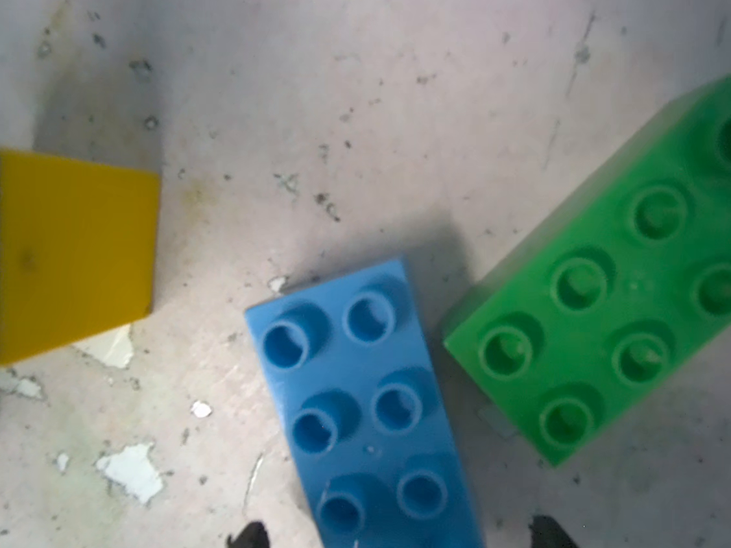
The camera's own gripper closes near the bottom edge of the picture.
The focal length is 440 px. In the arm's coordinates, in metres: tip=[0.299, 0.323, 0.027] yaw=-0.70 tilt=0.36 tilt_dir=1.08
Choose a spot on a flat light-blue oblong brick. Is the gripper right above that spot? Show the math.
Flat light-blue oblong brick: at (370, 434)
Where the gripper would land: (392, 539)
Offset right in the picture: about -0.004 m
Offset up in the picture: about 0.025 m
Picture right, in the arm's axes = (cos(yaw), sin(yaw)) = (cos(-0.70), sin(-0.70)) = (0.765, -0.644)
Picture up, in the arm's axes = (-sin(yaw), cos(yaw)) = (0.644, 0.765)
Move = offset right * picture right + offset up * picture up = -0.004 * (0.765, -0.644) + 0.025 * (0.644, 0.765) = (0.013, 0.022) m
New position = tip + move = (0.299, 0.323) + (0.013, 0.022) = (0.312, 0.345) m
Distance to move = sqrt(0.013^2 + 0.022^2) = 0.026 m
Lined up (within 0.02 m)? 0.026 >= 0.02, so no
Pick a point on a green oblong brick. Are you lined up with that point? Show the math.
Green oblong brick: at (643, 285)
Where the gripper would land: (392, 539)
Offset right in the picture: about 0.044 m
Offset up in the picture: about 0.053 m
Picture right, in the arm's axes = (cos(yaw), sin(yaw)) = (cos(-0.70), sin(-0.70)) = (0.765, -0.644)
Picture up, in the arm's axes = (-sin(yaw), cos(yaw)) = (0.644, 0.765)
Move = offset right * picture right + offset up * picture up = 0.044 * (0.765, -0.644) + 0.053 * (0.644, 0.765) = (0.068, 0.012) m
New position = tip + move = (0.299, 0.323) + (0.068, 0.012) = (0.367, 0.335) m
Distance to move = sqrt(0.068^2 + 0.012^2) = 0.069 m
Lined up (within 0.02 m)? 0.069 >= 0.02, so no
